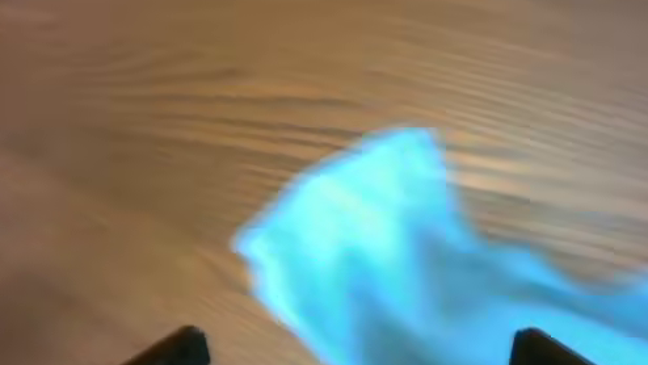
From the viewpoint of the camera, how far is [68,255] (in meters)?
0.33

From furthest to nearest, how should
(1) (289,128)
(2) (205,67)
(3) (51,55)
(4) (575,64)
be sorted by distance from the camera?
(3) (51,55) > (2) (205,67) > (1) (289,128) > (4) (575,64)

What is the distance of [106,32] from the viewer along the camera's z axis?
0.34m

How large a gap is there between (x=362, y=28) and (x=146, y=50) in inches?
6.58

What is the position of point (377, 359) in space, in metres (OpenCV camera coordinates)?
(0.030, 0.098, 0.232)

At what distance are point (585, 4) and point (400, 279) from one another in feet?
0.58

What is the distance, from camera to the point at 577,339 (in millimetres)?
196

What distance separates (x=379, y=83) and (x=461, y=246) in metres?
0.11

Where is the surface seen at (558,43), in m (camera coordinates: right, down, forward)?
(0.125, -0.074, 0.219)

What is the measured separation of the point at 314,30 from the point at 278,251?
14.1 cm

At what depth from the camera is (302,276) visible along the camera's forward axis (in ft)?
0.84

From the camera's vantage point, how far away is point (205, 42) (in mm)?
307

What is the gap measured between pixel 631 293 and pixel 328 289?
0.16 metres

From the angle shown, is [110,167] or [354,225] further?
[110,167]

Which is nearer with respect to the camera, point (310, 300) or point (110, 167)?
point (310, 300)

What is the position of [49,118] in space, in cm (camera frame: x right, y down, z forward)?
(-21.7, -5.0, 35.5)

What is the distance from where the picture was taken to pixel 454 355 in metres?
0.22

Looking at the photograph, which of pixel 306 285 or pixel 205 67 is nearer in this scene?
pixel 306 285

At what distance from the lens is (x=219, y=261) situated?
0.914ft

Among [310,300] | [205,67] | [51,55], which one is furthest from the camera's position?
[51,55]

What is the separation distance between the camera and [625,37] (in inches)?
8.15

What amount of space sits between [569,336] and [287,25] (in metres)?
0.24

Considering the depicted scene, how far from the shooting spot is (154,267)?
0.30m
